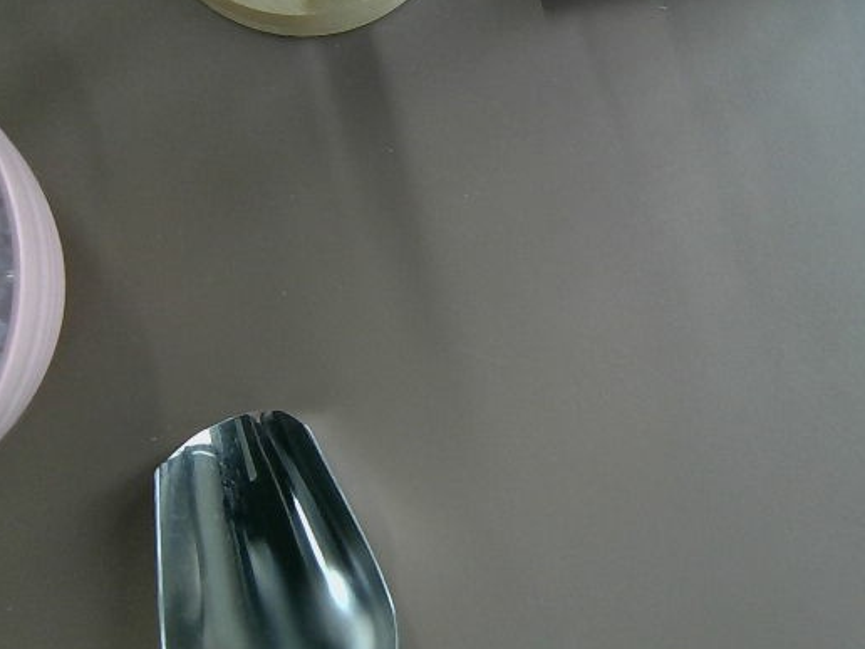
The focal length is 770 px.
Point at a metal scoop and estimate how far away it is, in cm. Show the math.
Location: (277, 612)
Edge pixels: (158, 570), (375, 563)
Size in the image = sqrt((375 - 158)^2 + (570 - 563)^2) = 217 px
Actual size ≈ 9.2 cm
Depth = focal length * actual size / size in the image = 770 * 9.2 / 217 = 32.6 cm
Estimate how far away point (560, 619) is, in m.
0.361
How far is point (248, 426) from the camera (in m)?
0.351
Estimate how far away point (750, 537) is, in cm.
36.6
